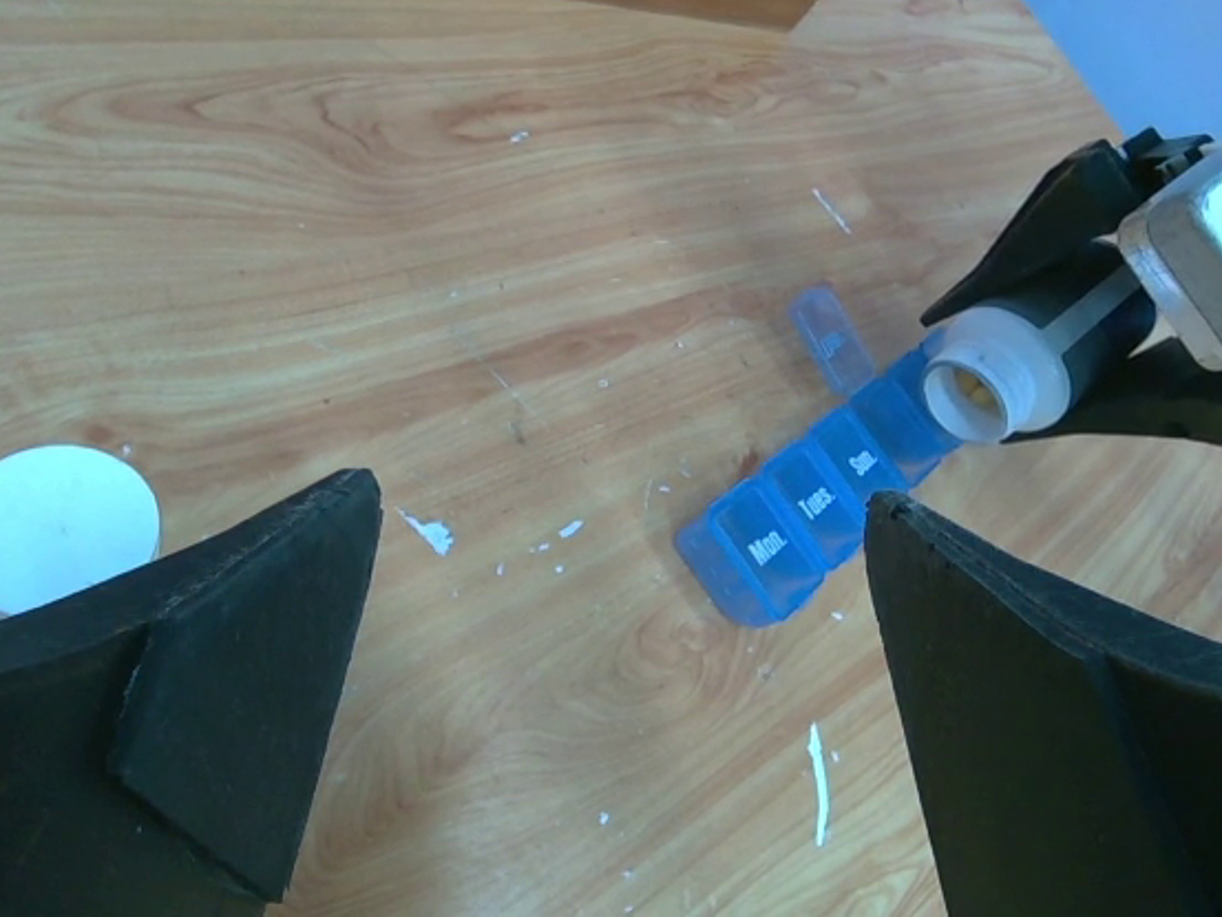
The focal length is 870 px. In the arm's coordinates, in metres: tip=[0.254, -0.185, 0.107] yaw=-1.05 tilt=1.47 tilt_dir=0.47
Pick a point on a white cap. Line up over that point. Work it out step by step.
White cap: at (51, 520)
Where the gripper would land: (447, 650)
Offset right in the image ≈ -0.093 m
Offset up in the image ≈ 0.008 m
Image right, in the arm's axes = (cos(yaw), sin(yaw)) = (cos(-1.05), sin(-1.05)) = (0.498, -0.867)
Image up, in the arm's axes = (-sin(yaw), cos(yaw)) = (0.867, 0.498)
Move = offset right · image right + offset up · image up = -0.093 · (0.498, -0.867) + 0.008 · (0.867, 0.498) = (-0.039, 0.085) m
Goal = tip + move = (0.254, -0.185) + (-0.039, 0.085) = (0.215, -0.100) m
Distance to move = √((-0.039)² + 0.085²) = 0.094 m
Lined up already (within 0.02 m)? 0.094 ≥ 0.02, so no
